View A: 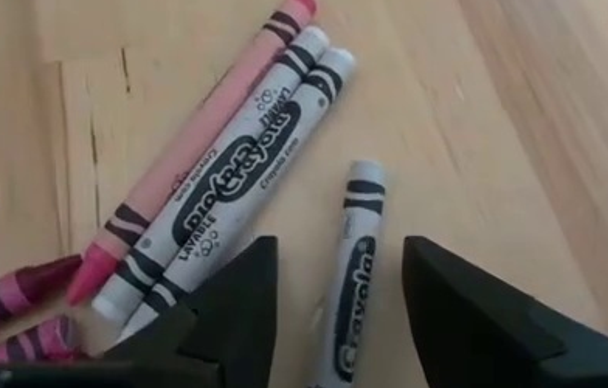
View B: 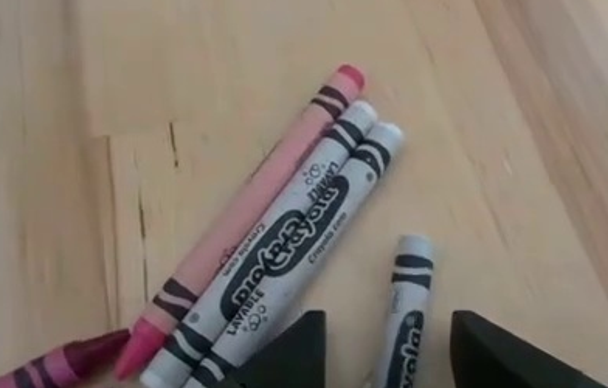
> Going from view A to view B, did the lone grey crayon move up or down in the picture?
down
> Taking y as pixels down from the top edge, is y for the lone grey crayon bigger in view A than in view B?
no
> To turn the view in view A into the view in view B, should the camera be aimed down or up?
up
